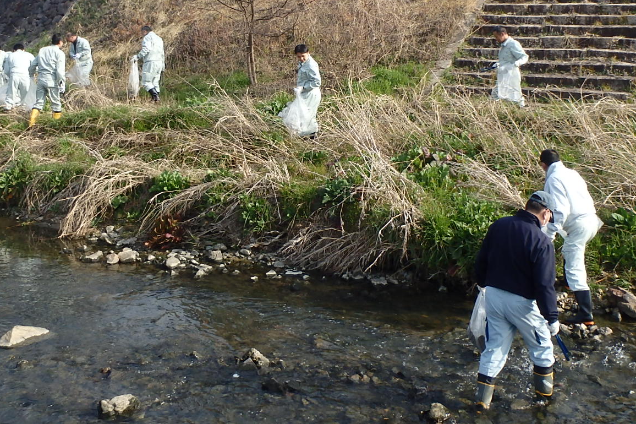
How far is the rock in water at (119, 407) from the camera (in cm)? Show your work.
Edge pixels: (99, 408), (139, 402)
Actual span ≈ 30.9 cm
Apparent span = sqrt((139 - 99)^2 + (408 - 402)^2) = 40 px
Focal length ≈ 790 px
Distance from the camera = focal length * actual span / apparent span = 790 * 30.9 / 40 = 610.3 cm
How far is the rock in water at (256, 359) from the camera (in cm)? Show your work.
Edge pixels: (237, 357), (269, 366)
Actual span ≈ 29.1 cm
Apparent span = sqrt((269 - 237)^2 + (366 - 357)^2) = 33 px
Distance from the camera = focal length * actual span / apparent span = 790 * 29.1 / 33 = 696.6 cm
